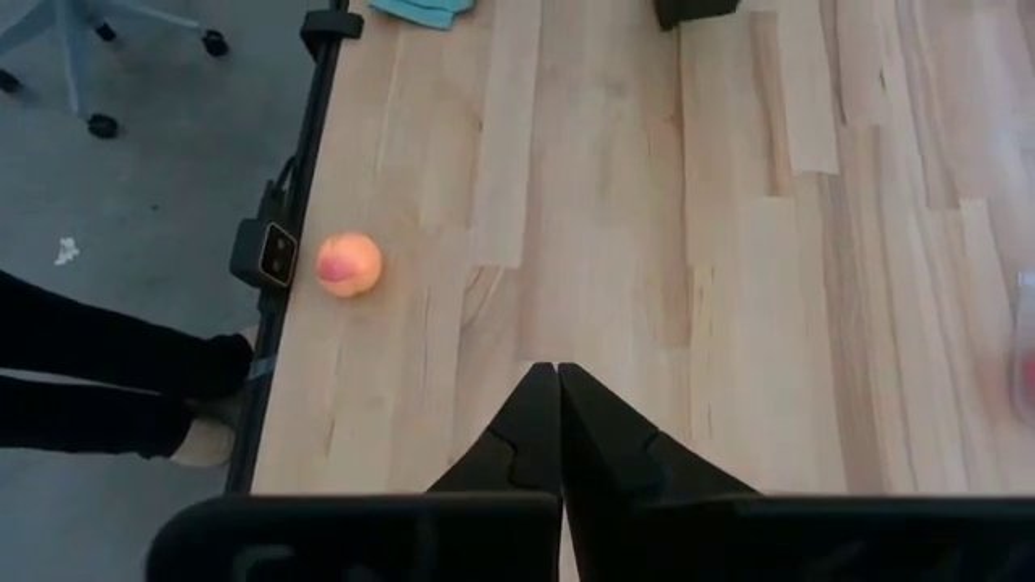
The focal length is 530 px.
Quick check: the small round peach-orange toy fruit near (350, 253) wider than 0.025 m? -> Yes
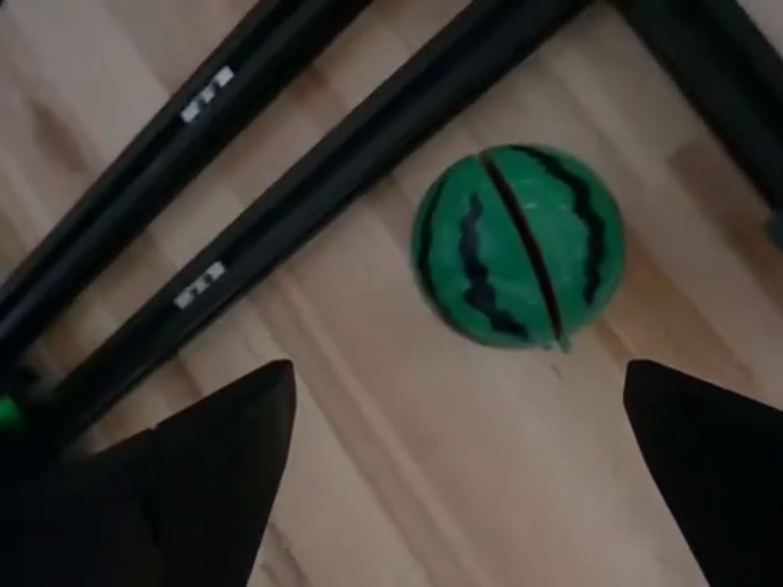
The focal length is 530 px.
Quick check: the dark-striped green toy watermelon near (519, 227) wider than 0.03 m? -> Yes
